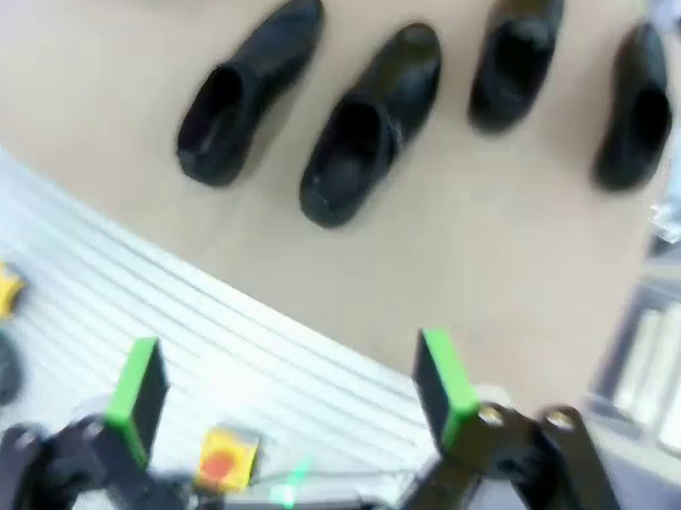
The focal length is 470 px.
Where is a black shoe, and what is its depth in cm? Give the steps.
Pixel: (381, 112)
Edge pixels: (340, 99), (402, 147)
Size in pixels = sqrt((402 - 340)**2 + (147 - 99)**2) = 78 px
True size ~ 8.1 cm
Depth = focal length * true size / size in pixels = 470 * 8.1 / 78 = 48.8 cm
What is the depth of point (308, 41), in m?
0.52
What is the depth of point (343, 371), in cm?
63.2
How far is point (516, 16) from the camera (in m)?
0.43
